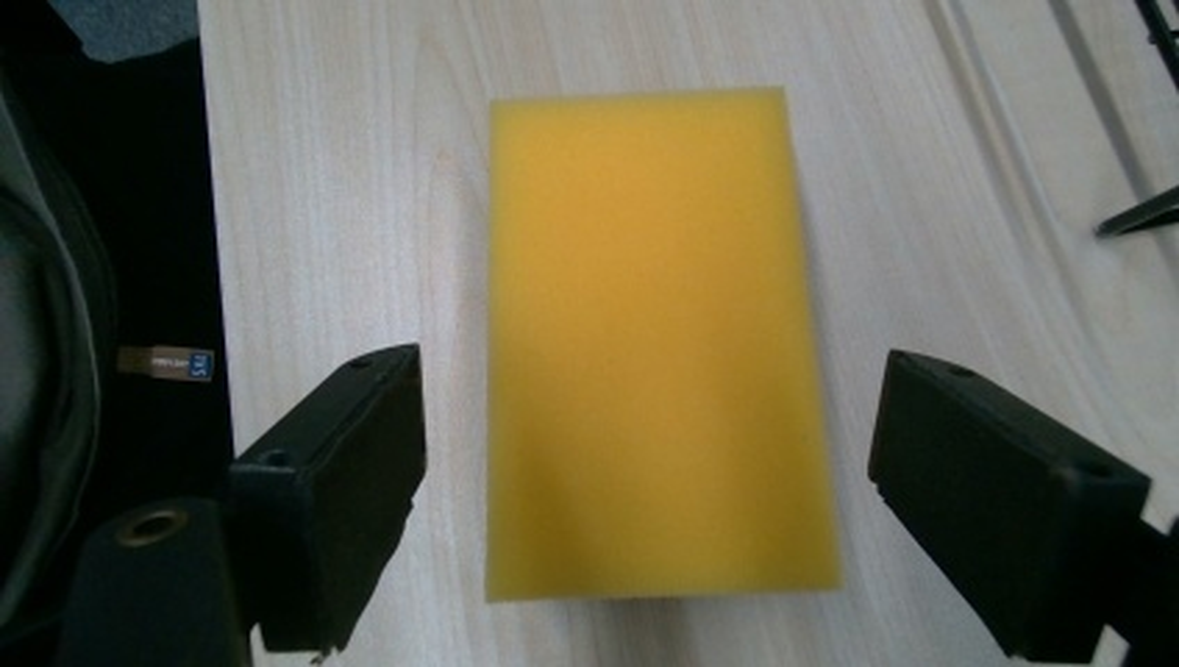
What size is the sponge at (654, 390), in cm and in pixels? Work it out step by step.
True span ~ 10.7 cm
Opposite edges: (640, 94), (664, 594)
Span in the image = sqrt((664 - 640)**2 + (594 - 94)**2) = 501 px
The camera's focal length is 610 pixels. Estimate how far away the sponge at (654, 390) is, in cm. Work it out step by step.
Depth = focal length * true span / span in the image = 610 * 10.7 / 501 = 13.0 cm
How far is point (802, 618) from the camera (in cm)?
14.4
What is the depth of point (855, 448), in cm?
15.2
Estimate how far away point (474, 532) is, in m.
0.152
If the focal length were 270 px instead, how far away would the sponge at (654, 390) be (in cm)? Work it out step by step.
Depth = focal length * true span / span in the image = 270 * 10.7 / 501 = 5.8 cm
